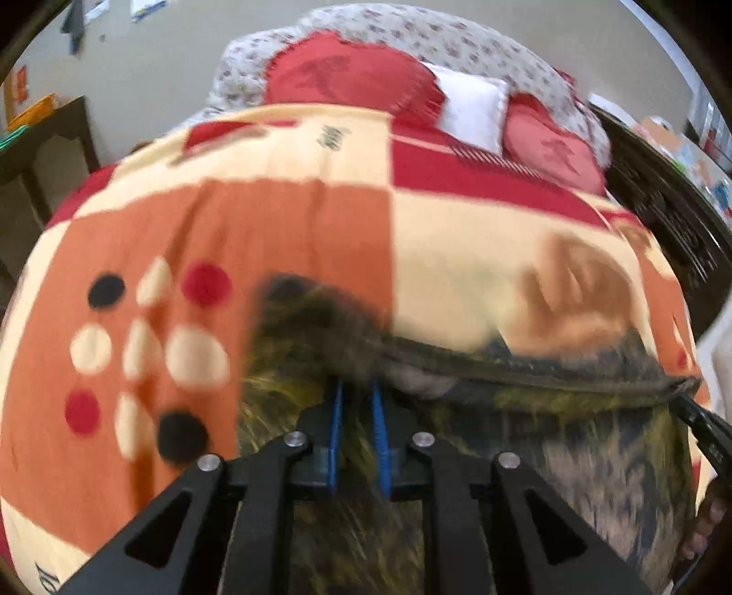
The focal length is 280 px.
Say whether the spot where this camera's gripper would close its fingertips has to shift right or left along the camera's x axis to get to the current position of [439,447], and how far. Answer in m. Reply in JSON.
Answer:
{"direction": "right", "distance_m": 0.026}

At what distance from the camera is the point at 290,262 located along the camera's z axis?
0.504ft

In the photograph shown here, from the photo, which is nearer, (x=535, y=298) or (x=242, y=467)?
(x=242, y=467)

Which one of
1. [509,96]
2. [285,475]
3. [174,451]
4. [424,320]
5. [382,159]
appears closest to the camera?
[285,475]

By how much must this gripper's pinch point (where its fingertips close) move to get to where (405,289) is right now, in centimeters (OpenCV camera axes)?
(2.9, -4.8, 2.4)

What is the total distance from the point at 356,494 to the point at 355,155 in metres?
0.234

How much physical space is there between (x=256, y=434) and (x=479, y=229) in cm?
18.0

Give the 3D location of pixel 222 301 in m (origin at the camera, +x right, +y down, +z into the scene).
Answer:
(-0.072, -0.006, 0.142)

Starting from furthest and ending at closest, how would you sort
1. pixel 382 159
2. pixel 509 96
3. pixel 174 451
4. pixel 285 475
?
1. pixel 509 96
2. pixel 382 159
3. pixel 174 451
4. pixel 285 475

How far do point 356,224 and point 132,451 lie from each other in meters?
0.180

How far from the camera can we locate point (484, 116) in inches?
19.55

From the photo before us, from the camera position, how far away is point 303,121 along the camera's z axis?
24.2 centimetres

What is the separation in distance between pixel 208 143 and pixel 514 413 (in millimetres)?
355

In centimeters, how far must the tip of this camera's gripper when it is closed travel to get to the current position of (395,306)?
4.9

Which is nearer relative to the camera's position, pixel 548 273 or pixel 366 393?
pixel 366 393

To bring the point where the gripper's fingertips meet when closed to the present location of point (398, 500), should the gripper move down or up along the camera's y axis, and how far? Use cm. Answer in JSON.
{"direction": "down", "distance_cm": 1.9}

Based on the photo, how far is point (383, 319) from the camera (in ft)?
0.491

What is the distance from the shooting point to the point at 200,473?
0.193 ft

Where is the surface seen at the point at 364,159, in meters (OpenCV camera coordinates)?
(0.009, -0.126, 0.206)

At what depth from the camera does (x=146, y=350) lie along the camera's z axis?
11.9 cm

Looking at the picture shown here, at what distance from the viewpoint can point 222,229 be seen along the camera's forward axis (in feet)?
0.516

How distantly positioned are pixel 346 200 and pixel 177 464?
0.181 metres

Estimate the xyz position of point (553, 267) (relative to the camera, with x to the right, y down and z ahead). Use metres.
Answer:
(0.141, -0.032, 0.160)

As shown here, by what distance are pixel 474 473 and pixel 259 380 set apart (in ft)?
0.332

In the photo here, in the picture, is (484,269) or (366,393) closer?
(366,393)

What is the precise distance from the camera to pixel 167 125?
806mm

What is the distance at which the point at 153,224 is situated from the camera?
0.513ft
